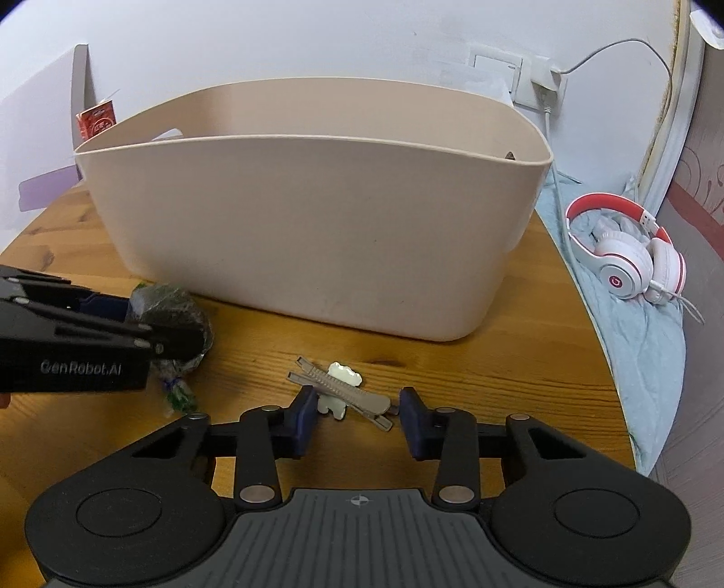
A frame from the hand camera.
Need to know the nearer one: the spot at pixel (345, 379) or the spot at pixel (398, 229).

spot at pixel (398, 229)

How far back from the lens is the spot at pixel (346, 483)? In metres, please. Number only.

0.144

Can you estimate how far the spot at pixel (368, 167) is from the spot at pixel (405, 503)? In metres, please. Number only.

0.108

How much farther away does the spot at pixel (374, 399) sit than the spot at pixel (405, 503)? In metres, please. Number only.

0.113

